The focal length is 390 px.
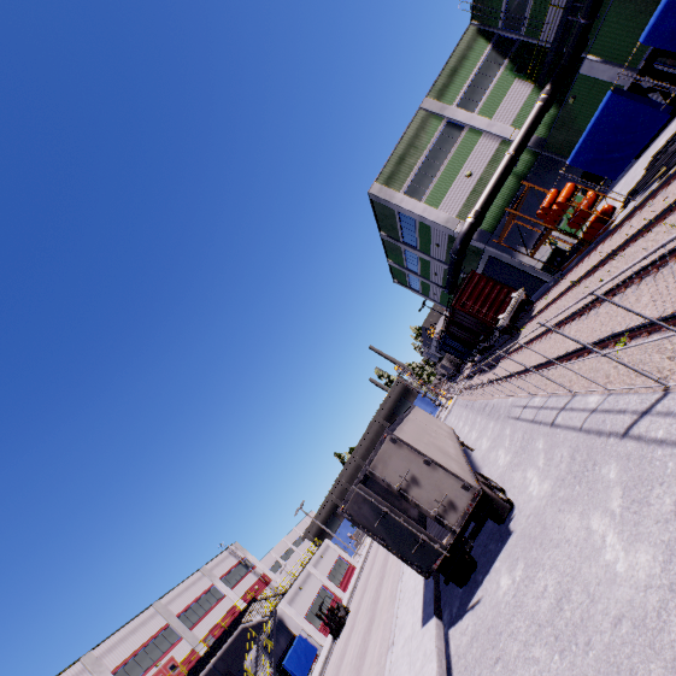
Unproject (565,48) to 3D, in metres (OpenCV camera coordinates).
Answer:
(15.80, -20.09, 26.83)

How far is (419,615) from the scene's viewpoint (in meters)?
11.8

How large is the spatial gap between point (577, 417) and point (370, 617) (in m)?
18.1

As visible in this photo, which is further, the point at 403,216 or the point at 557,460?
the point at 403,216

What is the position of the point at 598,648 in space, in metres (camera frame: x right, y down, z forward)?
(3.44, 4.10, 5.24)

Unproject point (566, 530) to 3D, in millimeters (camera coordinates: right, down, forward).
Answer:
(4434, 3728, 7636)

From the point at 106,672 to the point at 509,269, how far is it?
43761 mm

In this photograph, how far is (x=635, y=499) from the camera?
588 centimetres

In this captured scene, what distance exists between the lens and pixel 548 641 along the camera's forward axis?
20.6 ft

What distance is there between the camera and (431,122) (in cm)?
3059

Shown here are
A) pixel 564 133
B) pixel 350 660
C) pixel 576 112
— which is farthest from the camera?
pixel 564 133

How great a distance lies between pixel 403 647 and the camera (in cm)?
1156

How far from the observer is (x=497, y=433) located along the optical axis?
18153mm

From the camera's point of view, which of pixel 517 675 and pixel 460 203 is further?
pixel 460 203

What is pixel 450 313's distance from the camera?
30.1 metres

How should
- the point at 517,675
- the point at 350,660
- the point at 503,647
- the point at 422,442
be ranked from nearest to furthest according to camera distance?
the point at 517,675 → the point at 503,647 → the point at 422,442 → the point at 350,660

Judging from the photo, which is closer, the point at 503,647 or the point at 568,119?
the point at 503,647

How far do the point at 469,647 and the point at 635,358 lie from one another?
720 centimetres

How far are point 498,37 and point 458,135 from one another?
28.4ft

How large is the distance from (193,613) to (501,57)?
57418 millimetres

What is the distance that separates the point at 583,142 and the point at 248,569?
5513 centimetres

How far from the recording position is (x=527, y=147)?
93.8ft

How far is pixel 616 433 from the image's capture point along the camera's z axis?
23.9 feet
